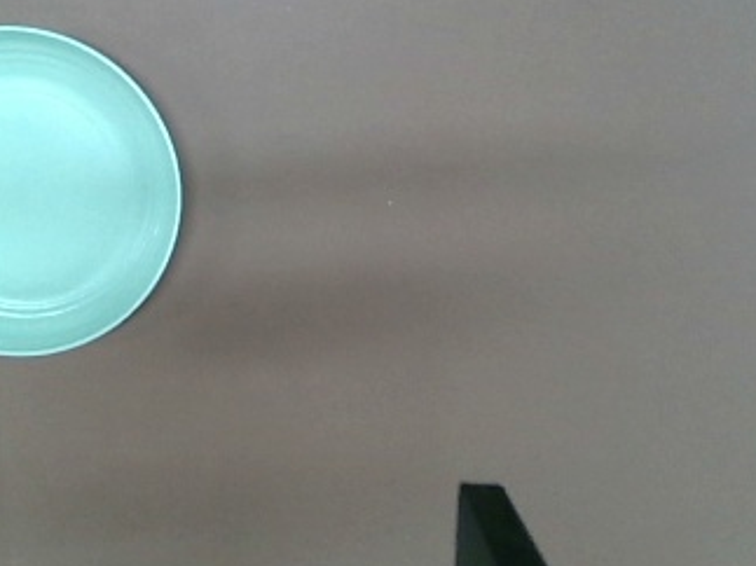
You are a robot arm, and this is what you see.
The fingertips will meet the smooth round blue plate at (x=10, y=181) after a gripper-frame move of 5.4 inches left, 0.3 inches up and 15.5 inches forward.
